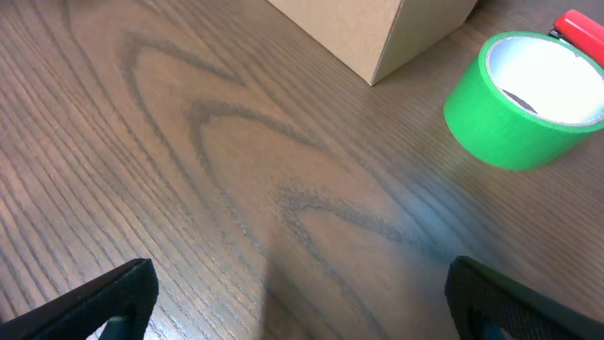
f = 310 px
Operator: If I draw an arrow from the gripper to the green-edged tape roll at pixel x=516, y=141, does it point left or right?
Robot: Right.
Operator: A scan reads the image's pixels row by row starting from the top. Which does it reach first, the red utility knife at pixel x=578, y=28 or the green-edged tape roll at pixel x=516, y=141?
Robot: The red utility knife.
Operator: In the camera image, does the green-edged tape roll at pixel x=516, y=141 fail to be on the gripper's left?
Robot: Yes.
